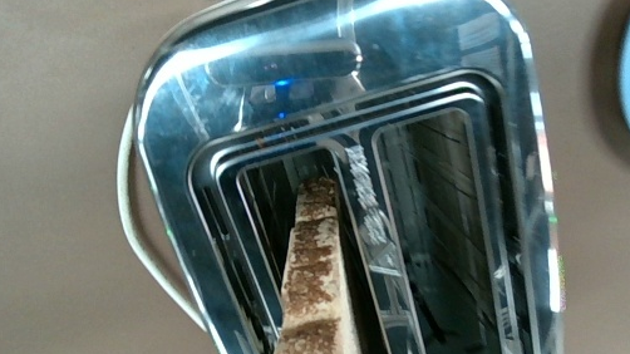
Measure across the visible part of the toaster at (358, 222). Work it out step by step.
True size: about 15.0 cm
Edges: (176, 250), (552, 193)
Apparent size = sqrt((552 - 176)^2 + (250 - 193)^2) = 380 px
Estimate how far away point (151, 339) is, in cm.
39.0
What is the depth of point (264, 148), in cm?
17.1
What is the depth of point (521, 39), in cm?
17.3
